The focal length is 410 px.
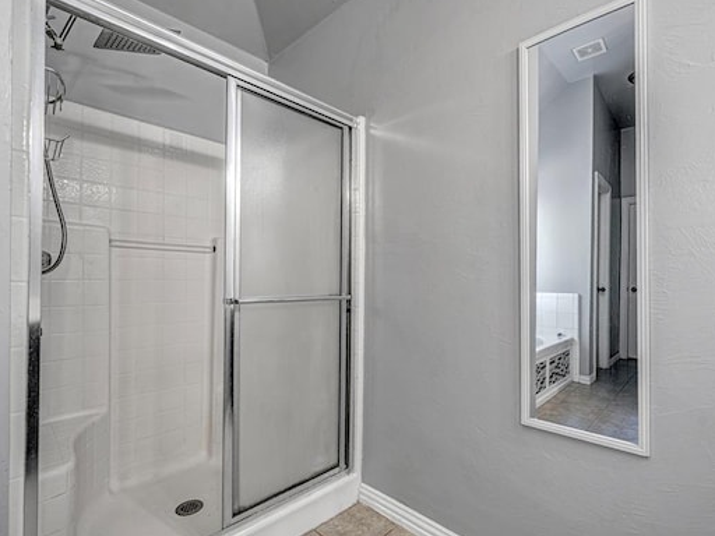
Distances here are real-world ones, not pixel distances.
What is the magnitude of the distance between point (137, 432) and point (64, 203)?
43.7 inches

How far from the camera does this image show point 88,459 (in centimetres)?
179

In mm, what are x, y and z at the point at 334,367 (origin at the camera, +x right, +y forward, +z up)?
(-100, 1844, -451)

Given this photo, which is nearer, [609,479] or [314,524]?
[609,479]

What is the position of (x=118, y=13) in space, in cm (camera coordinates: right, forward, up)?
(-67, 120, 71)

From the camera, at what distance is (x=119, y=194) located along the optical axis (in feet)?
6.55

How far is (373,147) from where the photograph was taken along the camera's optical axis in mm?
1886

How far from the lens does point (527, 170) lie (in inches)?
52.7

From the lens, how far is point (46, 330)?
178 centimetres

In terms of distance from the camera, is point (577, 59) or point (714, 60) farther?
point (577, 59)

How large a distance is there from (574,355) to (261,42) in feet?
7.80

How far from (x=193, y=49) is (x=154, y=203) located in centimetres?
97

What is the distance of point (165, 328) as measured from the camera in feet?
7.03

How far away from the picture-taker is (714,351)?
3.15 feet

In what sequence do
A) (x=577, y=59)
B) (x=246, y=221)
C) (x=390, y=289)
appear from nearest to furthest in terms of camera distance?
(x=577, y=59) < (x=246, y=221) < (x=390, y=289)

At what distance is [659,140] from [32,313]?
1.65 metres

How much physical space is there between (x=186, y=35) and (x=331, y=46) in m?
0.81

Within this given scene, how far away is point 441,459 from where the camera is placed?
1.57m

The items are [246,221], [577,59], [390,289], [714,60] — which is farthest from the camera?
[390,289]

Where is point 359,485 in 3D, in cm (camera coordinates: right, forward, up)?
(1, 187, -100)

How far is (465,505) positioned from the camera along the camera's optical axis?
148 centimetres

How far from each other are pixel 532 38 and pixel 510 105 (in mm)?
209

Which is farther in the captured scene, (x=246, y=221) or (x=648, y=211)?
(x=246, y=221)
